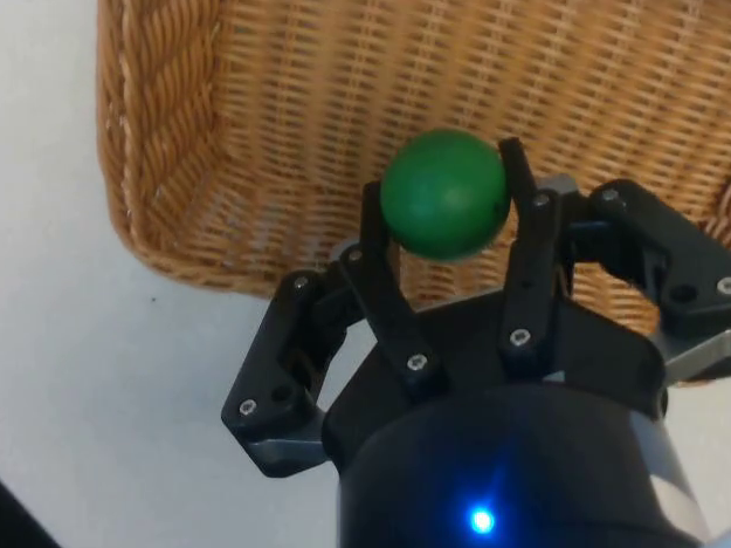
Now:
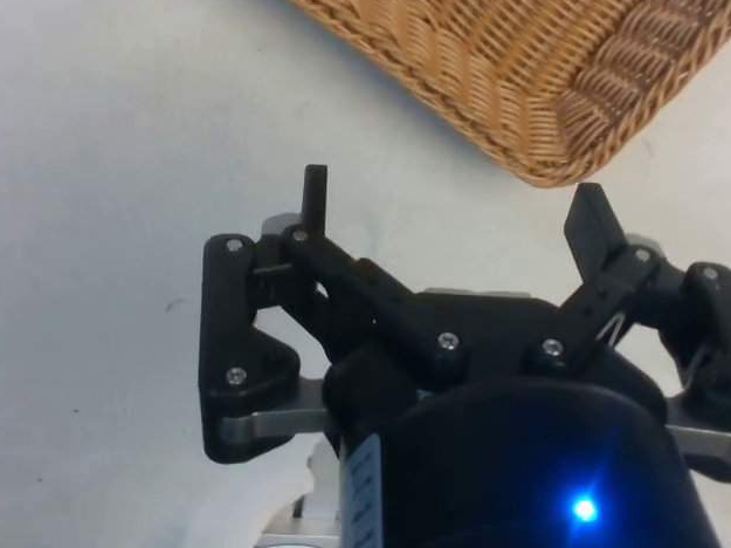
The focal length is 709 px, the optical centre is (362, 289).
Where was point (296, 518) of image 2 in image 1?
out of view
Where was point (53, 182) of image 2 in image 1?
[194, 446]
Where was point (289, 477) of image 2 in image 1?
out of view
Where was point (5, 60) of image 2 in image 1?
[113, 374]
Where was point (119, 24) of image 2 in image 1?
[194, 321]
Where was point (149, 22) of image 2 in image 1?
[219, 312]
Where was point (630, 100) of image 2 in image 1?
out of view
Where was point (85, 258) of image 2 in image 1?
[247, 491]
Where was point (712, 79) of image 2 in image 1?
out of view
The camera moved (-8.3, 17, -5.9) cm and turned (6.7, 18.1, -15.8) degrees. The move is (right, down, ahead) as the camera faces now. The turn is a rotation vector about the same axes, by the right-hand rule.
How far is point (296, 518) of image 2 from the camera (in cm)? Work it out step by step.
In image 1: out of view, so can't triangulate
Estimated depth ≈ 63.7 cm
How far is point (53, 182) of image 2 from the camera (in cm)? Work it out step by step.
In image 1: (194, 446)
Lens distortion: small
Without the rotation = (194, 446) rotated by (-6.7, -18.1, 15.8) degrees = (-138, 470)
Parallax in y = 470 − 182 = 288 px
Pixels from centre = 470 − 289 = 181 px
Depth = (focal length × move down − pixels from centre × move ahead) / parallax = (709 × 17 − 181 × (-5.9)) / 288 = (12053 − (-1067.9)) / 288 = 13120.9 / 288 = 45.6 cm
